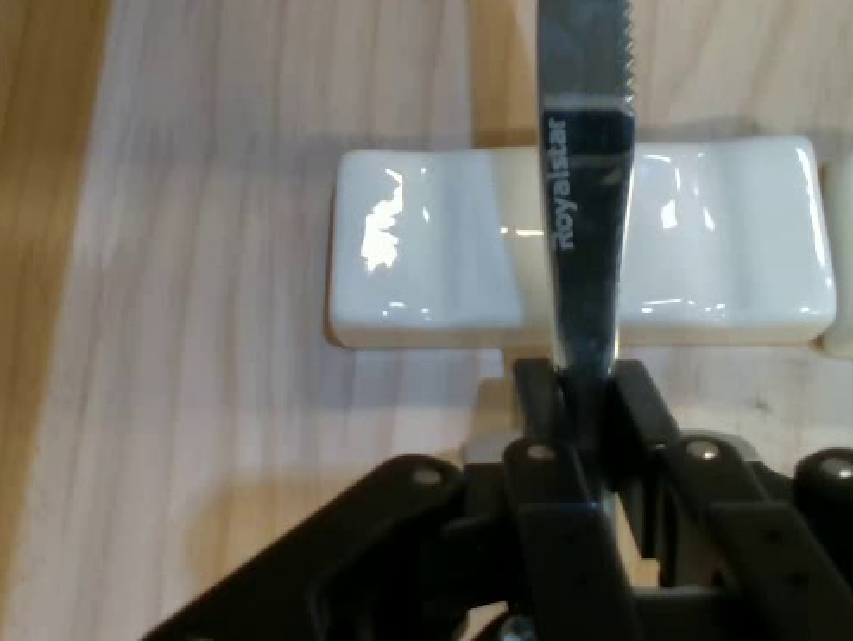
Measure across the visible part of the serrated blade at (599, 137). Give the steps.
Real span ≈ 1.4 cm
Opposite edges: (540, 140), (633, 136)
Apparent span = √((633 − 540)² + (140 − 136)²) = 93 px
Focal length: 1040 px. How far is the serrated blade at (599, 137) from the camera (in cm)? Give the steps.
Depth = focal length × real span / apparent span = 1040 × 1.4 / 93 = 15.7 cm
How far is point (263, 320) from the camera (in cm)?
24.7
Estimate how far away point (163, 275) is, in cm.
25.2
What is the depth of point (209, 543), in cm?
23.6
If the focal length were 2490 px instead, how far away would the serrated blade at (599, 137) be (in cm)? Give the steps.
Depth = focal length × real span / apparent span = 2490 × 1.4 / 93 = 37.5 cm
